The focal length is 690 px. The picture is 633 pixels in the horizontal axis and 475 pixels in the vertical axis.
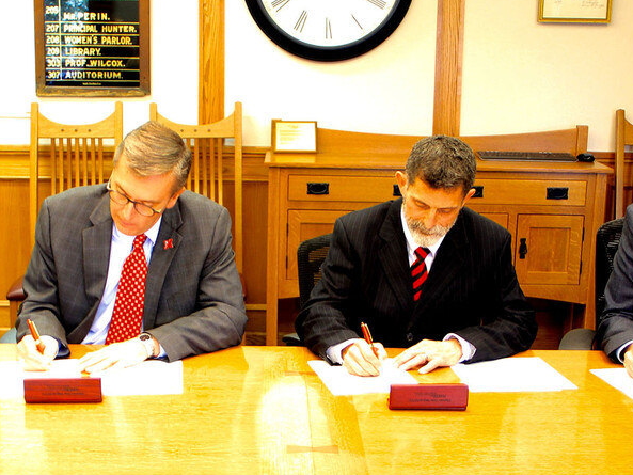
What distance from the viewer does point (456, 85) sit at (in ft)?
12.3

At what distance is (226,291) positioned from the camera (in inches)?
79.0

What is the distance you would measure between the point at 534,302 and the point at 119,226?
8.78 feet

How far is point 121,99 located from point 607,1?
2.64 m

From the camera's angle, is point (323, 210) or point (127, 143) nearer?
point (127, 143)

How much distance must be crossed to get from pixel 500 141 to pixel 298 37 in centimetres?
122

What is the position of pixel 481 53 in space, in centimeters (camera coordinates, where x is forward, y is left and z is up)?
(374, -89, 99)

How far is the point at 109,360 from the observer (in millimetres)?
1611

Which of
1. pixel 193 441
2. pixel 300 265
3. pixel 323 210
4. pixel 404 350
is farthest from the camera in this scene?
pixel 323 210

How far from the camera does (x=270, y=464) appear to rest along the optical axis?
121cm

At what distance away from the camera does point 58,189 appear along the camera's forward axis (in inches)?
142

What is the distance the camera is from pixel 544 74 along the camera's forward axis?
3.77 m

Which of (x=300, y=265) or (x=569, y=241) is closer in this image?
(x=300, y=265)

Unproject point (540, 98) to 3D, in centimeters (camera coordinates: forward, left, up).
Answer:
(379, -121, 75)

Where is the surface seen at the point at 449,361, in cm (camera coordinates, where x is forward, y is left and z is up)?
(171, -32, -30)

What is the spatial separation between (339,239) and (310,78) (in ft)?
6.15

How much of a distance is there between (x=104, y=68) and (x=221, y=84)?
63 centimetres

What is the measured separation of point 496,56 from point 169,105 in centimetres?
179

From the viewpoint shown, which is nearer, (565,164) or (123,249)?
(123,249)

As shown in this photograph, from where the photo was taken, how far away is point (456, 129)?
12.4ft

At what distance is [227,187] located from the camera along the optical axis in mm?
3792

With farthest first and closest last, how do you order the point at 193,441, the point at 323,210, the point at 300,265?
the point at 323,210 > the point at 300,265 > the point at 193,441

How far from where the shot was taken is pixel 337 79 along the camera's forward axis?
3.74 m
